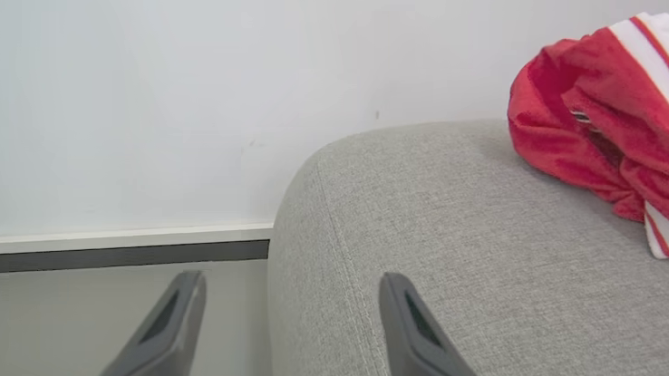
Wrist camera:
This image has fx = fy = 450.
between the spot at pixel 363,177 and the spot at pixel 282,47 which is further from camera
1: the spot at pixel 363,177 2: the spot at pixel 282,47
2: the spot at pixel 282,47
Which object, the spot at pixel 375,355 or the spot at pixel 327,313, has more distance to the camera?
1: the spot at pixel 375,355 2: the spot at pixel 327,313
2: the spot at pixel 327,313
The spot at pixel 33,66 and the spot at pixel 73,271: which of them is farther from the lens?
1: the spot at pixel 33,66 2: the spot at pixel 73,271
2: the spot at pixel 73,271
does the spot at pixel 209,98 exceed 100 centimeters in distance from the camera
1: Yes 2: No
2: No
